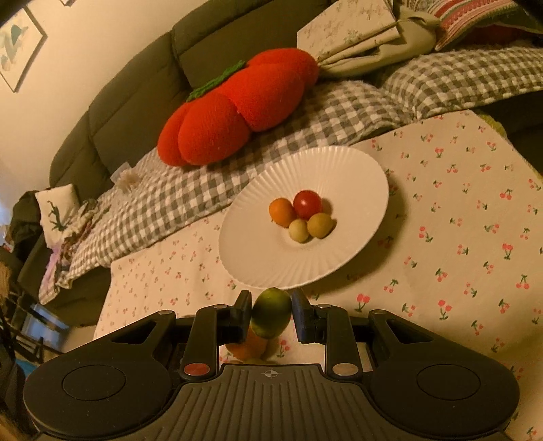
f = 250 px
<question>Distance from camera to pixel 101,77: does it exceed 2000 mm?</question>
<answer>no</answer>
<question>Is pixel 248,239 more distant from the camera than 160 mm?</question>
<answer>yes</answer>
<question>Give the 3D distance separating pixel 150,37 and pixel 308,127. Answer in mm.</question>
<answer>1012 mm</answer>
